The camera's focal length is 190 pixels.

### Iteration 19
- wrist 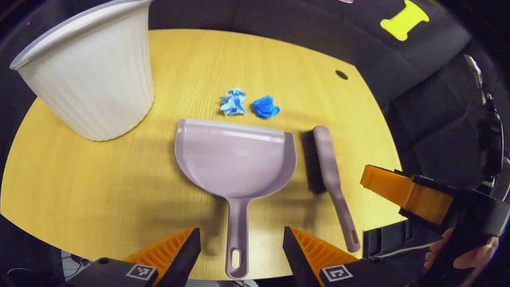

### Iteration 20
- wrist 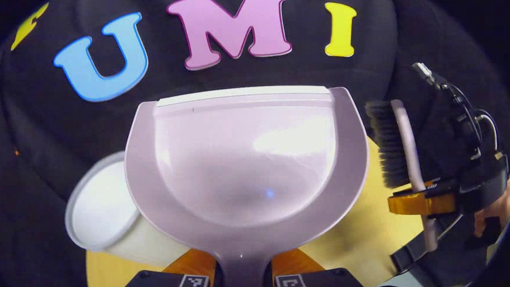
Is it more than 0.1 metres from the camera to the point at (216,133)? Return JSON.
{"value": true}
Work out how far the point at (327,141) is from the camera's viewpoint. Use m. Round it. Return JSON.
{"value_m": 0.15}
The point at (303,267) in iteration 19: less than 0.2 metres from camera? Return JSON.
{"value": true}
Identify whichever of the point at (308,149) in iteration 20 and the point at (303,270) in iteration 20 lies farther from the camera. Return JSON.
{"value": "point at (308,149) in iteration 20"}
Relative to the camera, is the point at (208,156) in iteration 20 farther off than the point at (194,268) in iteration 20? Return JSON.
{"value": true}
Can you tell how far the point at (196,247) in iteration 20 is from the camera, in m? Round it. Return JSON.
{"value_m": 0.10}
